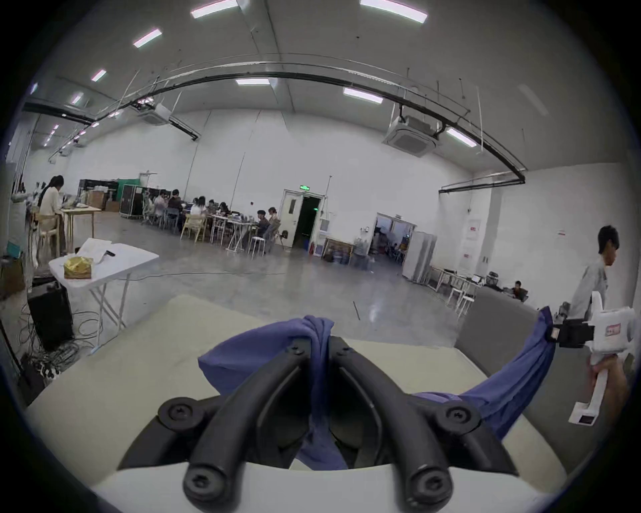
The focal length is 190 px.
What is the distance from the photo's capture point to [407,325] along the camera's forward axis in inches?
103.43

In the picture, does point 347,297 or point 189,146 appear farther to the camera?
point 189,146

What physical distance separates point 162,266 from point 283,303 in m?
2.069

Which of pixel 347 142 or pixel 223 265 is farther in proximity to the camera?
pixel 347 142

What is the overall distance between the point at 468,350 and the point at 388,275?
5.701 meters

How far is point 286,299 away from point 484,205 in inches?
328.00

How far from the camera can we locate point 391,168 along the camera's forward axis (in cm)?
656.7

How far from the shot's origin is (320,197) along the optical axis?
22.090ft

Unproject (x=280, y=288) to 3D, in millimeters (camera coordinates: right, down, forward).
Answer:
(-645, 503, 2968)

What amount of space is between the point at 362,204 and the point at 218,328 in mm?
6764

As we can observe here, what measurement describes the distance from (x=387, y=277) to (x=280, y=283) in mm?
4233

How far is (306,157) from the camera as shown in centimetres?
648.2

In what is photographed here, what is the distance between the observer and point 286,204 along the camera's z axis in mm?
6794

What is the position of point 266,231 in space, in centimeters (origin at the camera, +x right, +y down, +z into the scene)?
(-143.2, -67.1, 484.1)

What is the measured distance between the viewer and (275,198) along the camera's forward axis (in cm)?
673.8

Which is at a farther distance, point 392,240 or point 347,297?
point 392,240

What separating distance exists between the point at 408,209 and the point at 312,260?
436.7 centimetres

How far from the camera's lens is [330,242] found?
6551 millimetres

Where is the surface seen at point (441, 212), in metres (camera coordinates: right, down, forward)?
(5.127, -1.899, 6.854)

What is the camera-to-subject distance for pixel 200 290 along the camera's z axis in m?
2.081

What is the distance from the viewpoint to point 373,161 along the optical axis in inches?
256.82
